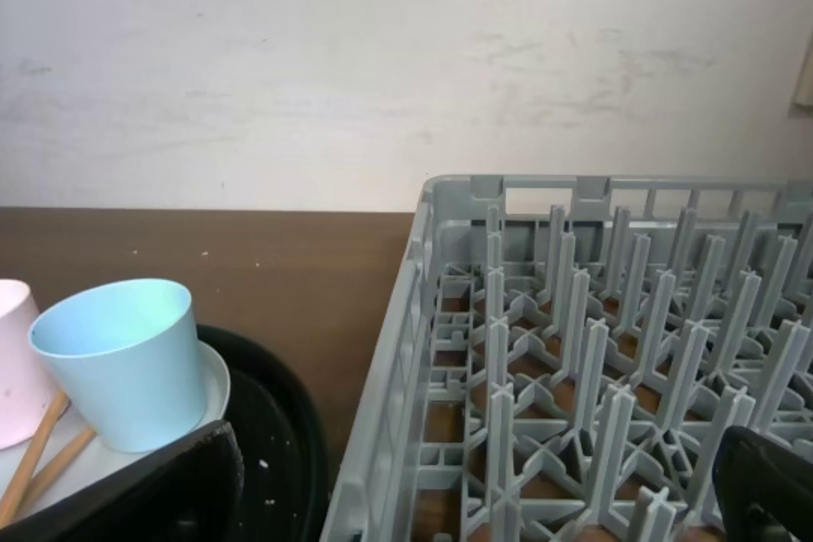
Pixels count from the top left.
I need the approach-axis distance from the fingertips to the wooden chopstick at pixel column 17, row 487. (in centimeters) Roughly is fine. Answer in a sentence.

The approach-axis offset between the TCP and the wooden chopstick at pixel column 17, row 487 is 10 cm.

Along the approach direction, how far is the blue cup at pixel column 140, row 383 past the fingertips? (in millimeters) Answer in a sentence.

Depth-wise, along the approach, the blue cup at pixel column 140, row 383 lies in front of the fingers by 139 mm.

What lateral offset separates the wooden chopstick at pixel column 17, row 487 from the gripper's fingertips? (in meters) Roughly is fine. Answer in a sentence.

Taken left-right from the claw, the wooden chopstick at pixel column 17, row 487 is located 0.23 m to the left.

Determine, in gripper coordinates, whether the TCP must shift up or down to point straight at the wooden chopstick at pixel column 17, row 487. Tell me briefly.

Go down.

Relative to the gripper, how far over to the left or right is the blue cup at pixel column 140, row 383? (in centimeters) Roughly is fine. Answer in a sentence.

To line the gripper up with the blue cup at pixel column 140, row 383, it needs to move 18 cm to the left.

